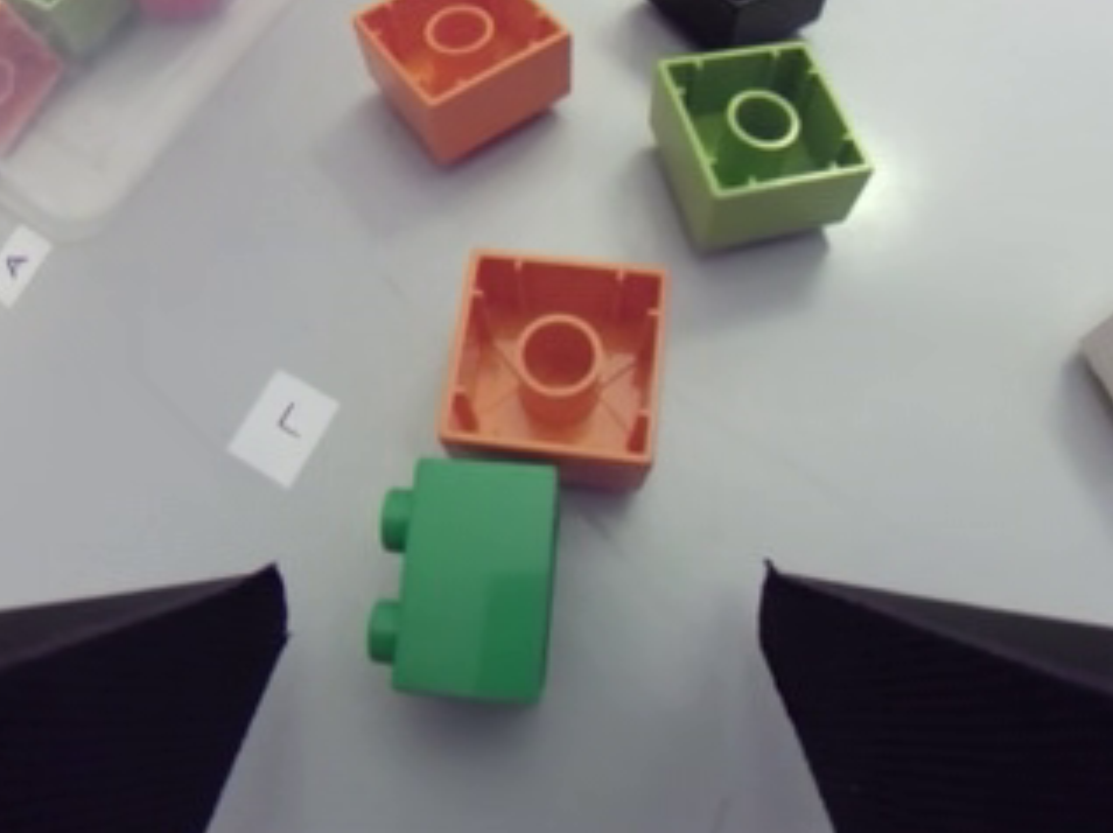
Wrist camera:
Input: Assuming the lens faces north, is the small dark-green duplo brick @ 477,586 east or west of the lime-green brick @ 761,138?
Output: west
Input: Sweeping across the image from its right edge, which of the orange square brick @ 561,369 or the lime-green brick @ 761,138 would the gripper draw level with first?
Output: the lime-green brick
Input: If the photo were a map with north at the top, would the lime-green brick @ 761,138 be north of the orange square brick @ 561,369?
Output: yes
